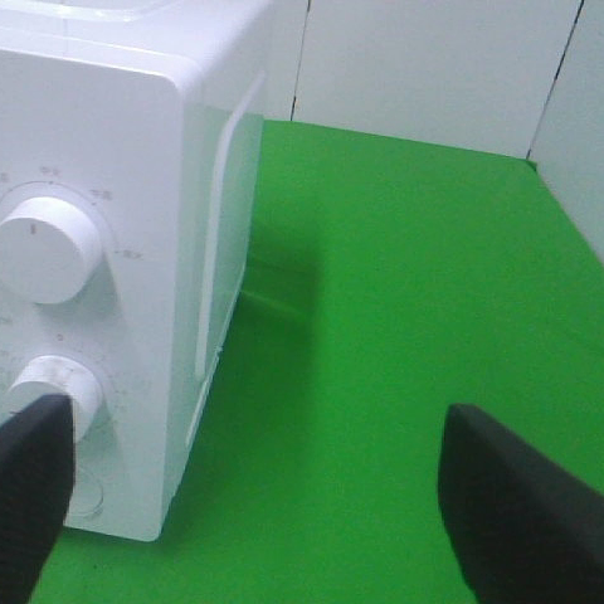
Q: lateral offset of the round button located at (44, 246) from the end effector's fingertips. Give it in mm. 76 mm left
How far away along the pointing direction is the small knob located at (50, 374) from the gripper fingertips? Give it in mm. 127 mm
Which way, and how far, should the hand shift sideways to be centered on the small knob located at (50, 374)? Give it in mm. 85 mm left
How far does the TCP still need to travel forward to reach the level of the round button located at (44, 246)? Give it in mm. 114 mm
